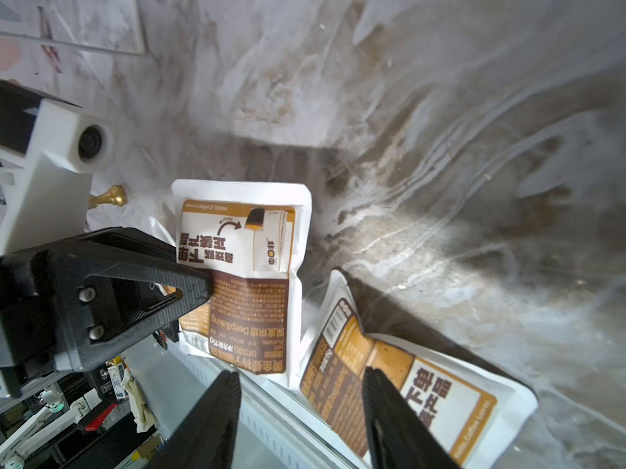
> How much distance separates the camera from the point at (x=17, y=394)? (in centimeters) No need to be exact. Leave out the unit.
12
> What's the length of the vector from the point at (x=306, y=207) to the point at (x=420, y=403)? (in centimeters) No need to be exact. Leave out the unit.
11
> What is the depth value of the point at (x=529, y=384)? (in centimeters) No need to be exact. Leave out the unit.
12
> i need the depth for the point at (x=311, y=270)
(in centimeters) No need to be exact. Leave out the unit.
18
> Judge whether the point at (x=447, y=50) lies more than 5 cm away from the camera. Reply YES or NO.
YES.
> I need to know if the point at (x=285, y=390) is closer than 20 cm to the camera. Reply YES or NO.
NO.
